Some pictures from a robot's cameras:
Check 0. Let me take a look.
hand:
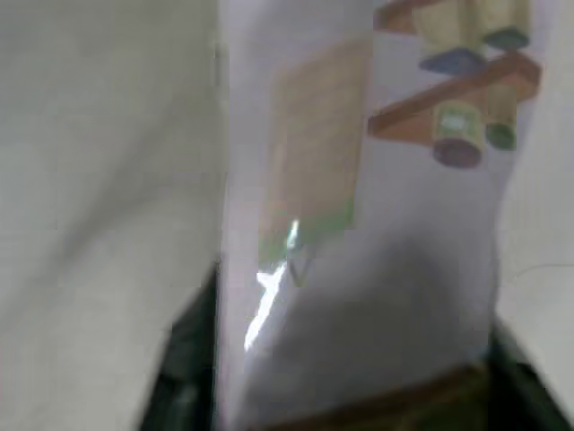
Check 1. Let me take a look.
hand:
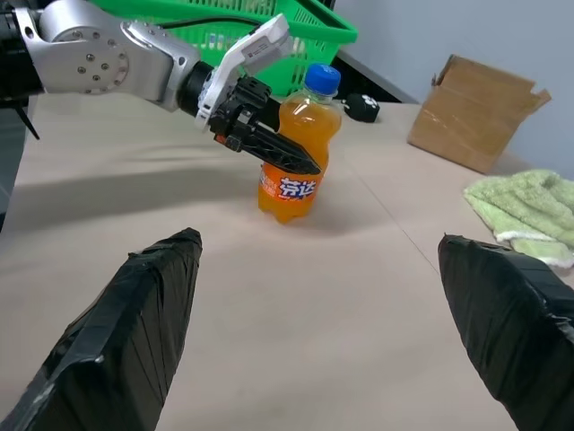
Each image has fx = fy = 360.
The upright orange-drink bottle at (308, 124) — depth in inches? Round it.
12
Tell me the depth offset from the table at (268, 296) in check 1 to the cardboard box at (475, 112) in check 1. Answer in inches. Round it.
8
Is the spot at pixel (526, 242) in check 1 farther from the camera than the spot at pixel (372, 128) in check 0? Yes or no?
yes
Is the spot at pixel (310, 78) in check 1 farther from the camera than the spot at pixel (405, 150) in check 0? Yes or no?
yes
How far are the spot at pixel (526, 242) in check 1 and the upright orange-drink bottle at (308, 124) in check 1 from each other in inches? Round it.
12
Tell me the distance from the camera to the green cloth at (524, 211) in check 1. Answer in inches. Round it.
16
